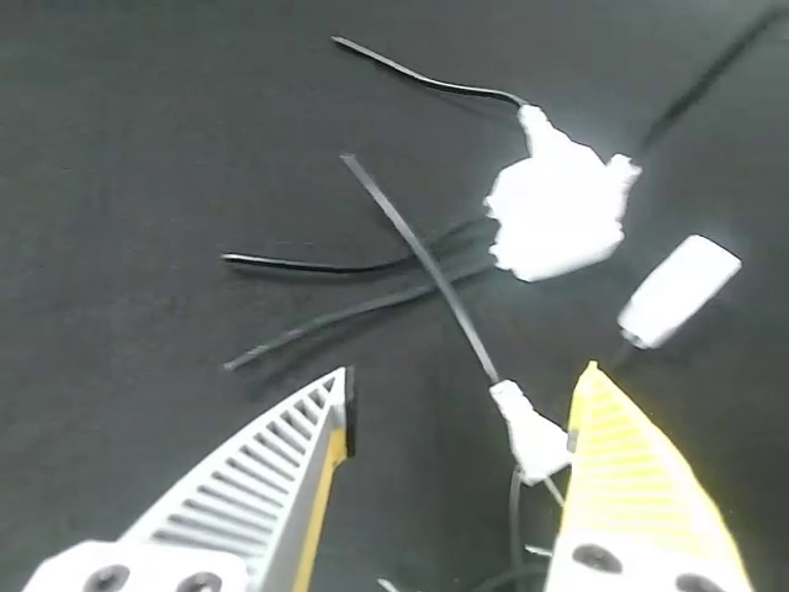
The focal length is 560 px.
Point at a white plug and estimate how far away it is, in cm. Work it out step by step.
Location: (699, 265)
Edge pixels: (654, 270), (695, 311)
Apparent size = √((695 - 654)² + (311 - 270)²) = 58 px
Physical size ≈ 2.5 cm
Distance from the camera = focal length × physical size / apparent size = 560 × 2.5 / 58 = 24.1 cm
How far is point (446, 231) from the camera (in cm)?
27.7
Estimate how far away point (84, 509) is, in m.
0.20
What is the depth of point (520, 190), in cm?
26.7
